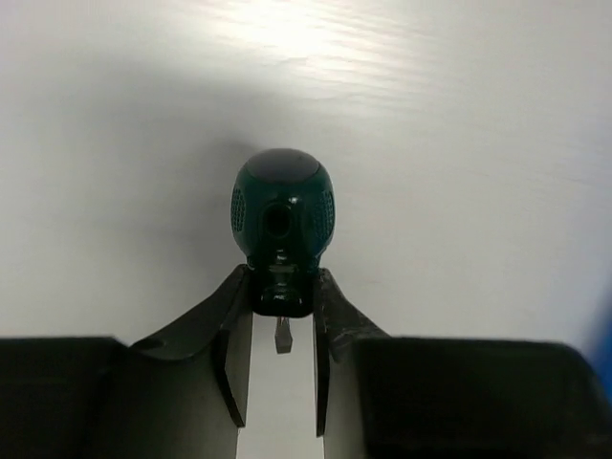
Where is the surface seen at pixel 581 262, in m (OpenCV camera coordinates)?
(0.175, 0.018, 0.229)

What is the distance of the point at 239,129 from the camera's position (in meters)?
0.171

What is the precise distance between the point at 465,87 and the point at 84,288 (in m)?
0.213

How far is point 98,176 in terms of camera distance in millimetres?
170

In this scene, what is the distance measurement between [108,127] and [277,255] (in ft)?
0.326

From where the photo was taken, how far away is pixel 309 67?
16.5 cm

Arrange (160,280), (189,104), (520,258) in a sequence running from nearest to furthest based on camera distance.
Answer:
(189,104) → (160,280) → (520,258)

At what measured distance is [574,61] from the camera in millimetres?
180

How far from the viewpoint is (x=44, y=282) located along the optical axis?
0.609 ft

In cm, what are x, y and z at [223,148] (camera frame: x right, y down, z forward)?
(-3.5, -3.9, 17.3)

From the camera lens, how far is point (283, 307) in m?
0.133

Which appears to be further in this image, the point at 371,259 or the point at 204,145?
the point at 371,259

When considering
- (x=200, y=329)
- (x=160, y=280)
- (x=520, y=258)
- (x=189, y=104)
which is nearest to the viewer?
(x=200, y=329)

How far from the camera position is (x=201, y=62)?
15.8 centimetres

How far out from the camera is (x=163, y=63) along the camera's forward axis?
15.6cm

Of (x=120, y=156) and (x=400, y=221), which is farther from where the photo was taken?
(x=400, y=221)

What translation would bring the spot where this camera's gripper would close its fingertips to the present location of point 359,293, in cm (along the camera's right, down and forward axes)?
(4.0, 1.7, 6.5)

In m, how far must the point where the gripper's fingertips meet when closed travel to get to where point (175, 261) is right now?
0.071

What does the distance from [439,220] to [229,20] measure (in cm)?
14.1

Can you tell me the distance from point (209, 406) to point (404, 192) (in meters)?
0.152

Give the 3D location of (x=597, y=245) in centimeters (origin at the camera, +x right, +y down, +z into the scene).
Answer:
(18.1, 0.7, 22.5)

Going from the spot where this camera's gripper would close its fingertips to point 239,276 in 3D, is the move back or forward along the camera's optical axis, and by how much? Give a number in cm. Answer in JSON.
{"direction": "back", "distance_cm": 2.1}

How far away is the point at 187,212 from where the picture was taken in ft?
0.597

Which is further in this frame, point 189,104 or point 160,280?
point 160,280

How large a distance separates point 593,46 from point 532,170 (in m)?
0.062

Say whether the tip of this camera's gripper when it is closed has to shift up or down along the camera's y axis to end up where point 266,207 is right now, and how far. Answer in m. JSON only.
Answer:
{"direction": "up", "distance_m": 0.025}

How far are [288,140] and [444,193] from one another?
88mm
